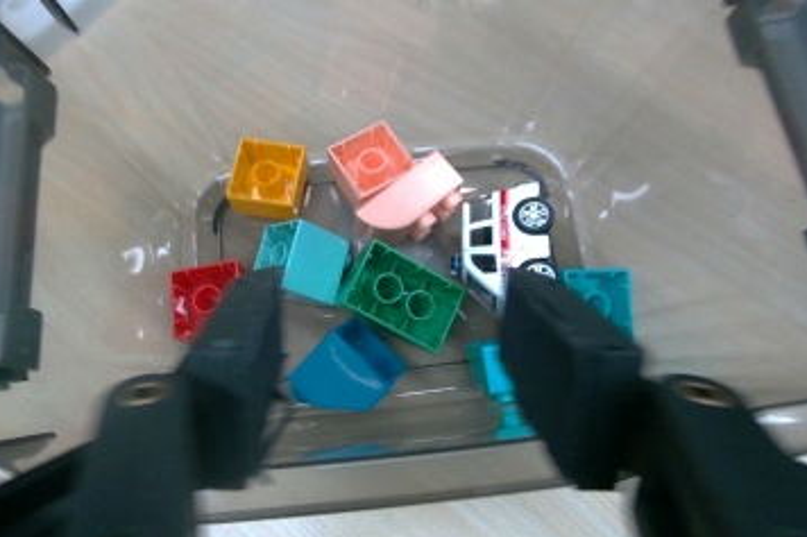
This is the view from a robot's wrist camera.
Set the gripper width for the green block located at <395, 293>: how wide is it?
30 millimetres
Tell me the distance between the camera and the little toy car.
209 millimetres
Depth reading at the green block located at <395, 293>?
211 millimetres
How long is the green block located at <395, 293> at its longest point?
49 millimetres
